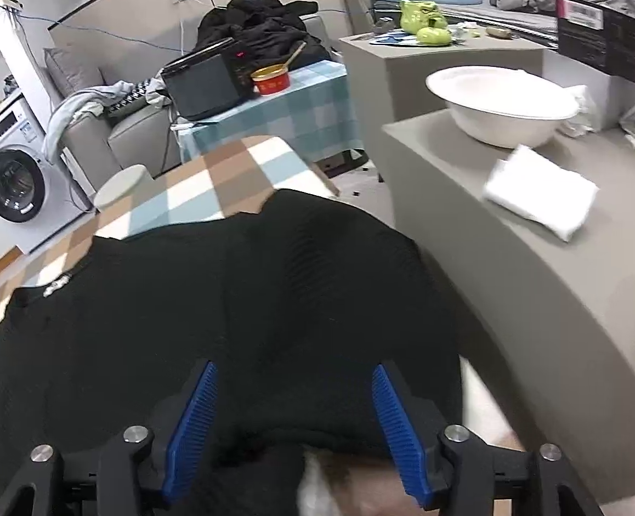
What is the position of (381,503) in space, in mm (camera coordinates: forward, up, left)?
(154, -139, -40)

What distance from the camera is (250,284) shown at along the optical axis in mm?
277

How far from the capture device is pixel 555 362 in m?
0.19

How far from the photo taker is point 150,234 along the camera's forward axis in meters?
0.38

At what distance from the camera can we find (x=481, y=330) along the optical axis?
0.915ft

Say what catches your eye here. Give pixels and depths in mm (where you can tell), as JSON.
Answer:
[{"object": "white bowl", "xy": [501, 106]}, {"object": "folded white cloth", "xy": [540, 193], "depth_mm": 203}, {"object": "checked tablecloth", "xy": [224, 176], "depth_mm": 467}, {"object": "grey counter", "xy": [554, 303], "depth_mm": 182}]

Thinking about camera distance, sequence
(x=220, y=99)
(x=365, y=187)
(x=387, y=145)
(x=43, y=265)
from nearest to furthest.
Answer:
(x=387, y=145) < (x=43, y=265) < (x=220, y=99) < (x=365, y=187)

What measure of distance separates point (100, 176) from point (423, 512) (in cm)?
194.0

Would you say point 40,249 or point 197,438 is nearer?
point 197,438

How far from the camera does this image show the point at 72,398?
9.28 inches

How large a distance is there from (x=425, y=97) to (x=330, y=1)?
2461mm

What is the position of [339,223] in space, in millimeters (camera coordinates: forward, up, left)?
(310, 32, -20)

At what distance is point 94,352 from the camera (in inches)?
10.54

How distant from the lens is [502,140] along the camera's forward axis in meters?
0.26

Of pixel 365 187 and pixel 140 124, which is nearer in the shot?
pixel 365 187

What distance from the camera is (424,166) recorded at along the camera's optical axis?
287 millimetres

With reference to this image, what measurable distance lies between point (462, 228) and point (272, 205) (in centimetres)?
18.6

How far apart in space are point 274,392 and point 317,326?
5.8 centimetres
